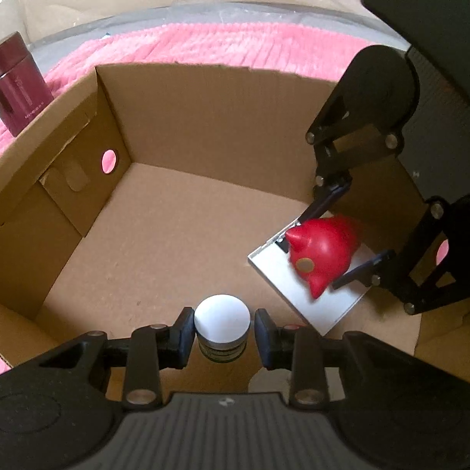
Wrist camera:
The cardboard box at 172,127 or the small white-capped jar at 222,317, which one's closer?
the small white-capped jar
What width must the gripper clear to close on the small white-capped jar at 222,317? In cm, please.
2.7 centimetres
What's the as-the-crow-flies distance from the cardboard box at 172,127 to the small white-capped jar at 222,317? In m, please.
0.181 metres
